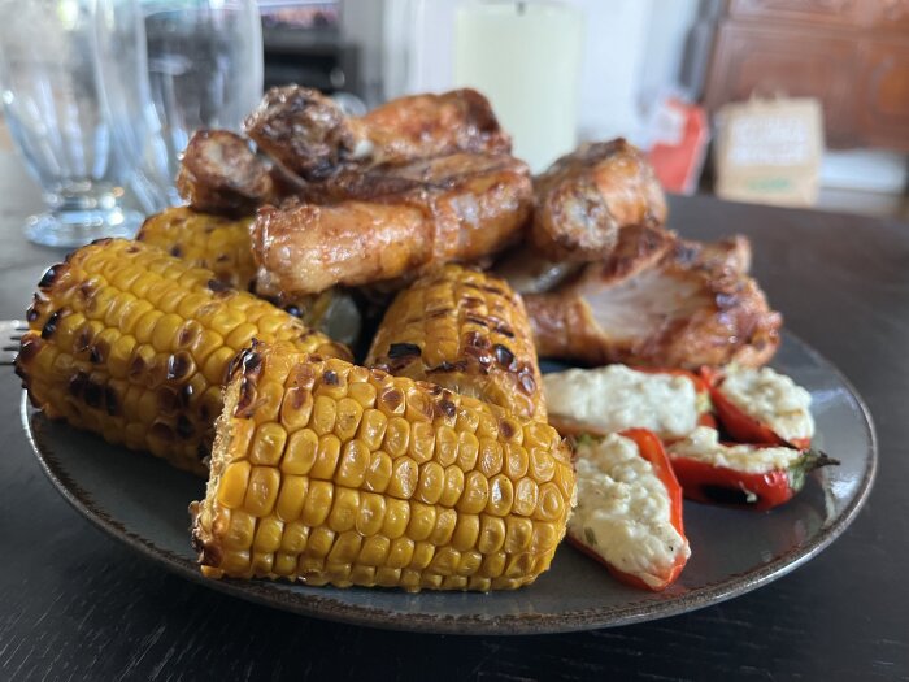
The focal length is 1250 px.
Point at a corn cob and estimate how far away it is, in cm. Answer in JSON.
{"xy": [375, 481], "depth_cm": 31.9}
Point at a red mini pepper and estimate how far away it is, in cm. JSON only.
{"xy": [746, 482], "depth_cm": 37.7}
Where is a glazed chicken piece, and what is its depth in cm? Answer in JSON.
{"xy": [392, 224], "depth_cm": 43.4}
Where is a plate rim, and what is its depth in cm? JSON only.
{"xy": [481, 624], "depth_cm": 31.1}
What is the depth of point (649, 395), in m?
0.42
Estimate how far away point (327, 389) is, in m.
0.33
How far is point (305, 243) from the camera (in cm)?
40.4
